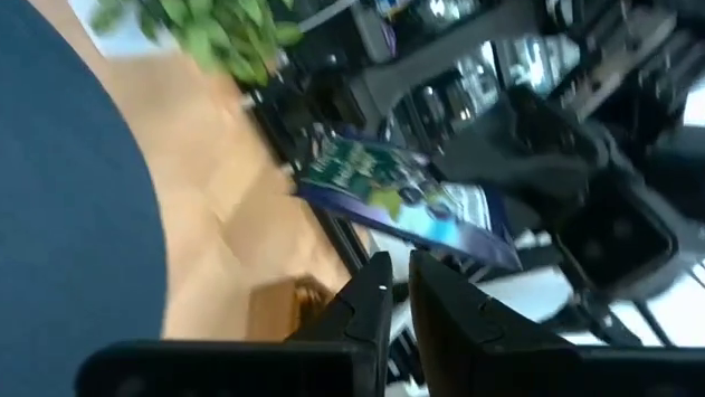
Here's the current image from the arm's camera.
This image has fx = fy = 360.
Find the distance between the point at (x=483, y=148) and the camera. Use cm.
around 16.7 centimetres
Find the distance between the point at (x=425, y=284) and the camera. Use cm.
around 7.9 centimetres
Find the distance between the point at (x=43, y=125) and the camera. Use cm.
around 22.3 centimetres
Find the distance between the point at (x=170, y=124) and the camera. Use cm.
around 33.2 centimetres
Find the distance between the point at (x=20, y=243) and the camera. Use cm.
around 19.4 centimetres
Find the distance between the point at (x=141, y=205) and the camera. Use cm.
around 27.4 centimetres
